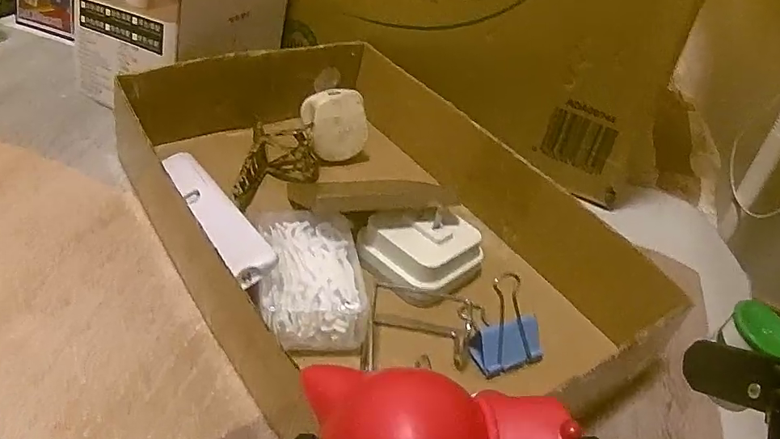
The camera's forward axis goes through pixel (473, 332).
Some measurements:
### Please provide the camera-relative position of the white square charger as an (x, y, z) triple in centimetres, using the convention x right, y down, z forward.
-1.7, -2.3, 34.3

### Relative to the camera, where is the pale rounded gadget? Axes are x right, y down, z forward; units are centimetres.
-8.2, -12.4, 41.6

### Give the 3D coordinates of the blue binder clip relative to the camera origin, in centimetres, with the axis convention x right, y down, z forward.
3.2, 2.2, 33.1

